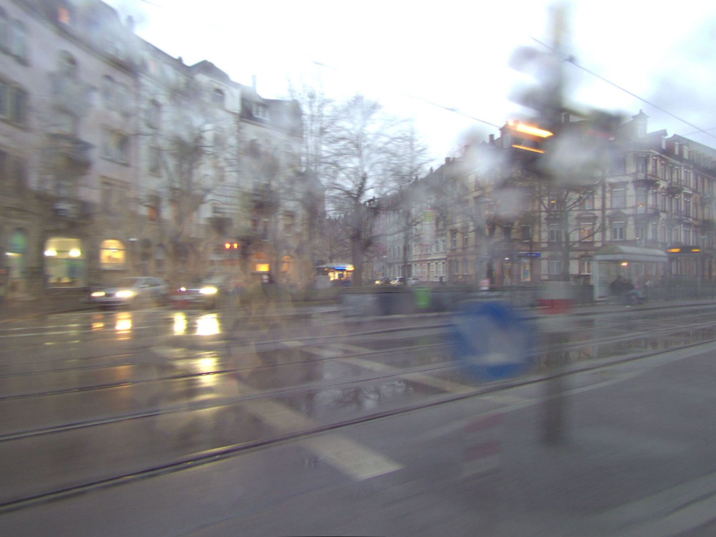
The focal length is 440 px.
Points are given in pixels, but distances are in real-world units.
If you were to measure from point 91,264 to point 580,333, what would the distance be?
30.5 metres

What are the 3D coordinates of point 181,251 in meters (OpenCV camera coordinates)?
(-14.55, -1.33, 35.52)

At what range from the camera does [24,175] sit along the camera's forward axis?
22.7 m

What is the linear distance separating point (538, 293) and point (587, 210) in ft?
185

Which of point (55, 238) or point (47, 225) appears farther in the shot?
point (55, 238)

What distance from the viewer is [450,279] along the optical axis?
11.2ft

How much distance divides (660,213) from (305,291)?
51596 mm

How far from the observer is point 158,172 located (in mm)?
33072

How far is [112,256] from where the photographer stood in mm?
29225

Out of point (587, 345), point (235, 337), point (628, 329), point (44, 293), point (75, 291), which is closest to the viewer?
point (628, 329)

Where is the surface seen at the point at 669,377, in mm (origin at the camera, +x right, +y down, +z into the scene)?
(4228, 1430, 6218)

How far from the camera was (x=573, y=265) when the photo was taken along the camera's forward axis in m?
3.75

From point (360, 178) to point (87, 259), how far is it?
18321 millimetres

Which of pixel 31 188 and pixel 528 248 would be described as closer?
pixel 528 248

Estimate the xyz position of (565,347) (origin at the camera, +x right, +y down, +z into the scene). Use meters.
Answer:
(1.41, 0.51, 3.07)

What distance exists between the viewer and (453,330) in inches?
133

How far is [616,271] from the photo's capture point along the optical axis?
22.9m

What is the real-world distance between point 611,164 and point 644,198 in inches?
2266

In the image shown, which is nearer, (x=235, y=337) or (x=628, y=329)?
(x=628, y=329)

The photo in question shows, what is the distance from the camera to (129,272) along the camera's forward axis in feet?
99.3

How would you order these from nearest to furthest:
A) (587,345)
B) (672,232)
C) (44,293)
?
(587,345) < (44,293) < (672,232)

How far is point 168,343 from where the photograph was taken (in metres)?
9.15

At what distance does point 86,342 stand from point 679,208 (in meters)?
69.0
